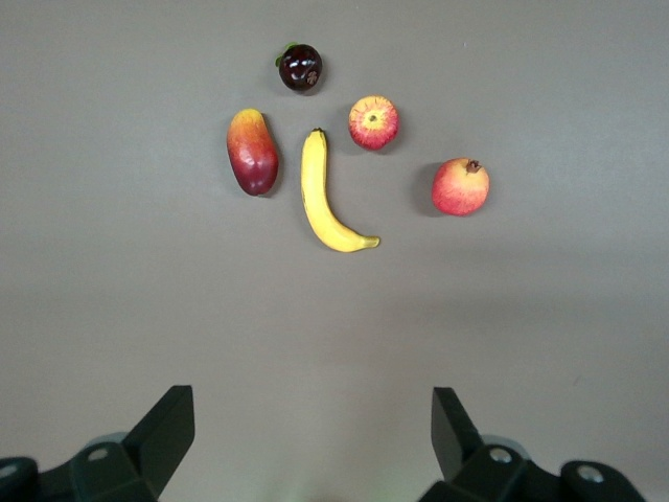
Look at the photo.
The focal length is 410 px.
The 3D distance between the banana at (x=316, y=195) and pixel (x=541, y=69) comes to 36.7cm.
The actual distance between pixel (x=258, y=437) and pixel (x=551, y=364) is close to 49.6cm.
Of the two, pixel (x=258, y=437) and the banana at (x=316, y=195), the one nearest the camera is the banana at (x=316, y=195).
